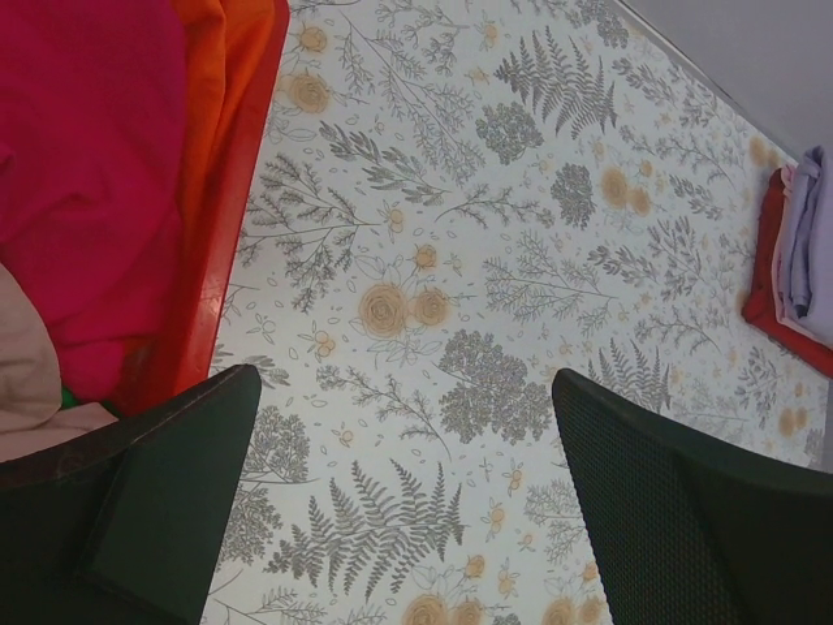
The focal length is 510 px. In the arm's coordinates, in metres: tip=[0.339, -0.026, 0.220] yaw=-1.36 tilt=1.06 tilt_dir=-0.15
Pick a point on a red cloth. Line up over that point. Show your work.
Red cloth: pixel (94, 68)
Where the gripper would land: (236, 366)
Offset right in the picture ≈ -0.084 m
Offset up in the picture ≈ 0.126 m
Picture right, in the arm's axes = (cos(yaw), sin(yaw)) = (cos(-1.36), sin(-1.36)) = (0.209, -0.978)
Picture up, in the arm's axes = (-sin(yaw), cos(yaw)) = (0.978, 0.209)
Move = offset right × picture right + offset up × picture up = -0.084 × (0.209, -0.978) + 0.126 × (0.978, 0.209) = (0.106, 0.108) m
New position = tip + move = (0.339, -0.026) + (0.106, 0.108) = (0.445, 0.082) m
Length of the move = √(0.106² + 0.108²) = 0.151 m
Lined up before moving (within 0.02 m)? 0.151 ≥ 0.02, so no
